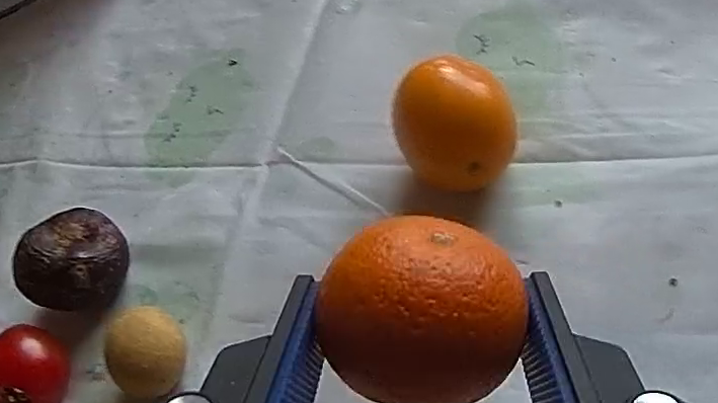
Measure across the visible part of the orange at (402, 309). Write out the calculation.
Physical span ≈ 3.6 cm
Edges: (317, 299), (525, 325)
Span in pixels = √((525 − 317)² + (325 − 299)²) = 210 px
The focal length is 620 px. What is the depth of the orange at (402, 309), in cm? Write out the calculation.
Depth = focal length × physical span ÷ span in pixels = 620 × 3.6 ÷ 210 = 10.6 cm
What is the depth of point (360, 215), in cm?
19.4
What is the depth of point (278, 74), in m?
0.250
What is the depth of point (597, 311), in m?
0.157
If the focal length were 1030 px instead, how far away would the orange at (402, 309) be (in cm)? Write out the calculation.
Depth = focal length × physical span ÷ span in pixels = 1030 × 3.6 ÷ 210 = 17.7 cm
